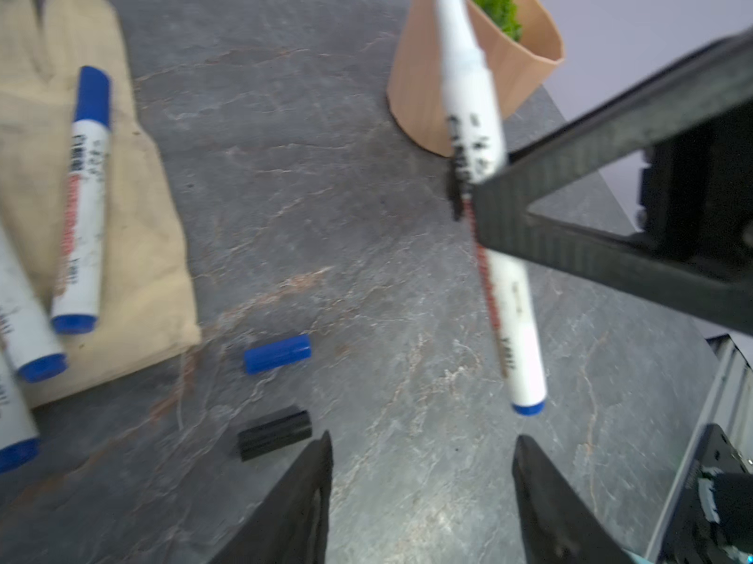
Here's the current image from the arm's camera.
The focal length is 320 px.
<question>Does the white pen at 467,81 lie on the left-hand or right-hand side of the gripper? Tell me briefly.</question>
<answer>From the hand's current position, the white pen at 467,81 is to the right.</answer>
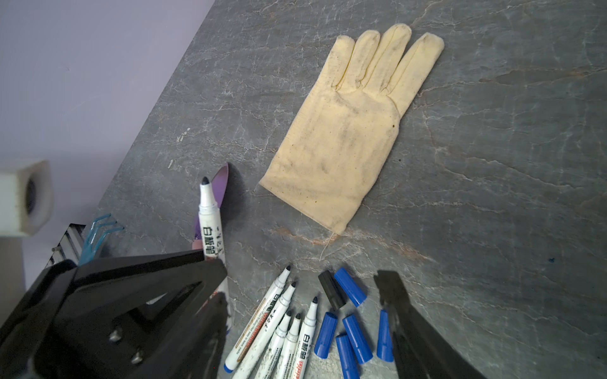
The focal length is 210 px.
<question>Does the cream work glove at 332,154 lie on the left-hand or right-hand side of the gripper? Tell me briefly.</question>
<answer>From the hand's current position, the cream work glove at 332,154 is to the right.</answer>
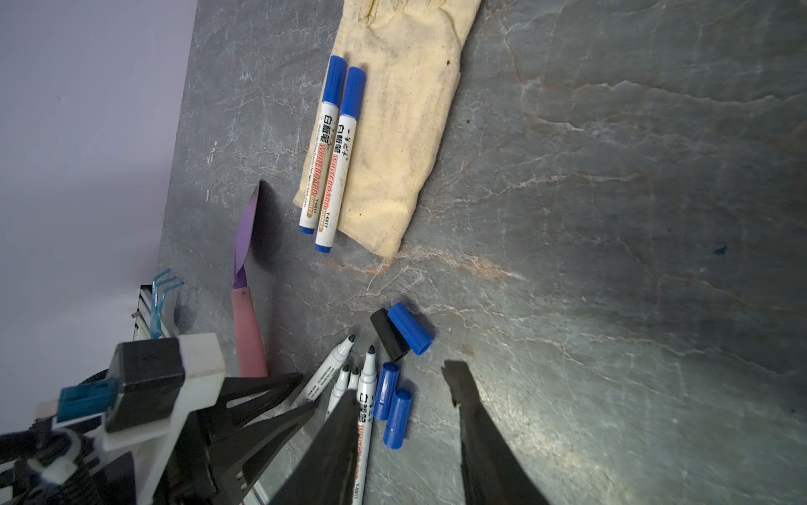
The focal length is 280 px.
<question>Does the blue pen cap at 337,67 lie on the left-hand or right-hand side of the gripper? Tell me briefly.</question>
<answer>From the hand's current position, the blue pen cap at 337,67 is to the left.</answer>
